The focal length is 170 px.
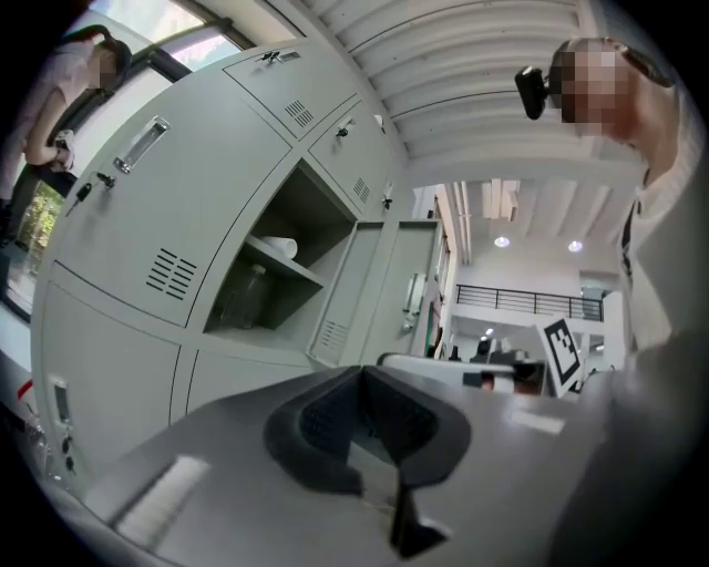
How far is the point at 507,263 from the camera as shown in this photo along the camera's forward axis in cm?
464.6

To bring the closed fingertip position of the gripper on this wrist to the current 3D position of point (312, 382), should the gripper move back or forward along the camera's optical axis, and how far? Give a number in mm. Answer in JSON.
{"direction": "back", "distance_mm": 30}

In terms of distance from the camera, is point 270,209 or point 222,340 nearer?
point 222,340

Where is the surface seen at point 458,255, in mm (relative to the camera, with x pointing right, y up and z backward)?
(3825, 1113, -5683)

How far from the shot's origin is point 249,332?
40.1cm

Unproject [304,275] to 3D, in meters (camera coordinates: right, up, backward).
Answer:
(-0.141, 0.026, -0.437)

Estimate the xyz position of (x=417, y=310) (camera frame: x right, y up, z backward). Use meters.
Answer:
(0.121, -0.052, -0.321)

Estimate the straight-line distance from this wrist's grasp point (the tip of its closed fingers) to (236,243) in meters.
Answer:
0.293

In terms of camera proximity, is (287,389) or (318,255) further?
(318,255)

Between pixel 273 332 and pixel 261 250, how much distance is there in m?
0.302

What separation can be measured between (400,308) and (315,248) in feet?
1.349

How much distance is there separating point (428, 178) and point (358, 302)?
5.679 feet

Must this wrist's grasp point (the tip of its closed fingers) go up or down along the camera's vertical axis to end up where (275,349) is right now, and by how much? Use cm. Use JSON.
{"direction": "down", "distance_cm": 9.5}

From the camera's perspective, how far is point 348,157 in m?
0.438

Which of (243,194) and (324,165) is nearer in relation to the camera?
(243,194)

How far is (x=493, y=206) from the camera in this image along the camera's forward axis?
354.1 cm

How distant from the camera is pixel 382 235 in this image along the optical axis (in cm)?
43.8

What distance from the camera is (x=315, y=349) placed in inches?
15.75

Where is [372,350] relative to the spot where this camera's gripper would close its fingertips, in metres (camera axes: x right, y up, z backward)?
(0.026, -0.083, -0.221)

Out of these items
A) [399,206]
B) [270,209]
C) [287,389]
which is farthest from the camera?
[399,206]

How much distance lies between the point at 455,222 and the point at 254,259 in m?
5.474

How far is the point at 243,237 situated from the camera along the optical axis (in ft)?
0.864

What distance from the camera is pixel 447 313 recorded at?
512.8 centimetres

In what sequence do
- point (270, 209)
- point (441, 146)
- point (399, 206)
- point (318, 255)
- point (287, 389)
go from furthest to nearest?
point (441, 146), point (399, 206), point (270, 209), point (318, 255), point (287, 389)

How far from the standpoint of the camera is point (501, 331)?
14.825 feet

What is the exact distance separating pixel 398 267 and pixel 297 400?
36.5cm

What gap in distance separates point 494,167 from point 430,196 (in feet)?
5.078
